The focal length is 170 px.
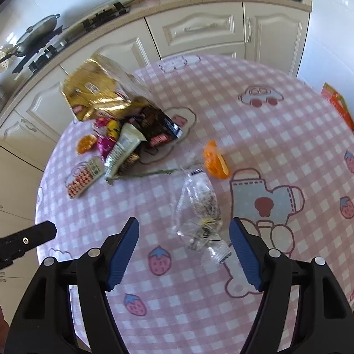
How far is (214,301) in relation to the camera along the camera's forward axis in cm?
13.1

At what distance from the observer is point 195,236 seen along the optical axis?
0.162 m

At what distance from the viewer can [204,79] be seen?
23.9 cm

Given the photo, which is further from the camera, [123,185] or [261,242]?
[123,185]

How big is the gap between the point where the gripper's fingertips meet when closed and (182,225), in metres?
0.043

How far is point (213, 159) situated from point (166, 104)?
0.133 m

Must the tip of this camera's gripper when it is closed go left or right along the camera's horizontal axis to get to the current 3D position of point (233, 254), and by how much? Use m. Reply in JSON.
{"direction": "right", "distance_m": 0.049}

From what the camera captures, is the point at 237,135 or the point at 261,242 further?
the point at 237,135

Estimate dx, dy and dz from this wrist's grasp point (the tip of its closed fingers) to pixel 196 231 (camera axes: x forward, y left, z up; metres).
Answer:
(0.035, -0.014, -0.019)

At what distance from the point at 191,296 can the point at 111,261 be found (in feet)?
0.375

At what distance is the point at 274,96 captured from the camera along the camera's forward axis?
197 mm

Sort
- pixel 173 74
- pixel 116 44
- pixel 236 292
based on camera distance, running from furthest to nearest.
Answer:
pixel 116 44 → pixel 173 74 → pixel 236 292

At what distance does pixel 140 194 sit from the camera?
0.194 metres

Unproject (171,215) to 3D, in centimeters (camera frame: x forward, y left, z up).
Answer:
(17.7, 0.6, -4.1)

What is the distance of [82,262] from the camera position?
2.50 inches

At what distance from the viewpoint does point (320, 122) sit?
16.4 cm

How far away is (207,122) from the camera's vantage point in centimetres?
20.7

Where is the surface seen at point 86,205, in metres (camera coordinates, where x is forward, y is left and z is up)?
(0.210, 0.128, -0.040)

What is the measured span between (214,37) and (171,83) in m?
0.556

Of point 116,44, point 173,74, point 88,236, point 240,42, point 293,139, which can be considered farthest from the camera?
point 240,42

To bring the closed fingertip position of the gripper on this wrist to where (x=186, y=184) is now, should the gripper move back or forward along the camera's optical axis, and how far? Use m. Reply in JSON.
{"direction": "forward", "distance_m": 0.055}

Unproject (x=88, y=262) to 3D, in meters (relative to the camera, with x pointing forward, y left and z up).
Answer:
(0.065, 0.043, -0.041)

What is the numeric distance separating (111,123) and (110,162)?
58 mm

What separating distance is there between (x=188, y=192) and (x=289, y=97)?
208mm

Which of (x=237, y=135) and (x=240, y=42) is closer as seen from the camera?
(x=237, y=135)

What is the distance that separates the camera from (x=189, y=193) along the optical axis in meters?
0.177

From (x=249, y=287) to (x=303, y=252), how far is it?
68 millimetres
